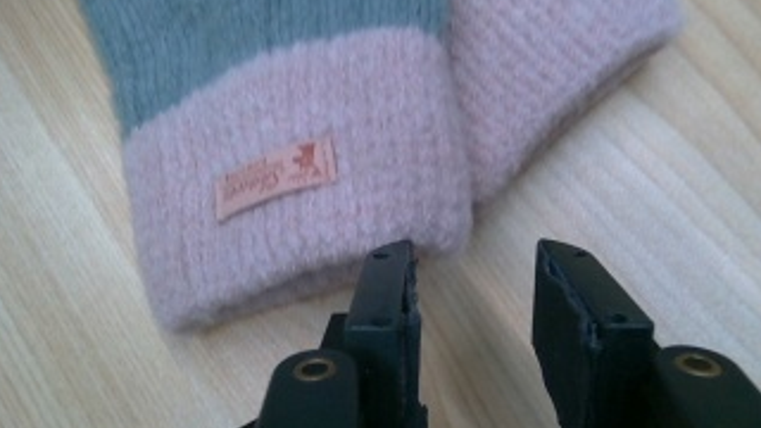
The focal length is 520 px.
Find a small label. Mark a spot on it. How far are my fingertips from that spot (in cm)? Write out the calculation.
Where the fingertips would meet: pixel (470, 286), depth ~ 11.2 cm
Small label: pixel (296, 170), depth ~ 11.6 cm
Ahead = object depth - fingertip depth = 11.6 - 11.2 = 0.4 cm
Right of the fingertips ~ -3.9 cm
Down from the fingertips ~ -2.6 cm
Straight-line distance = sqrt(ahead**2 + right**2 + down**2) = sqrt(0.4**2 + (-3.9)**2 + (-2.6)**2) = 4.7 cm
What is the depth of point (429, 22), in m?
0.125
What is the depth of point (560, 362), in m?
0.086
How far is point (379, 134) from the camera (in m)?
0.116
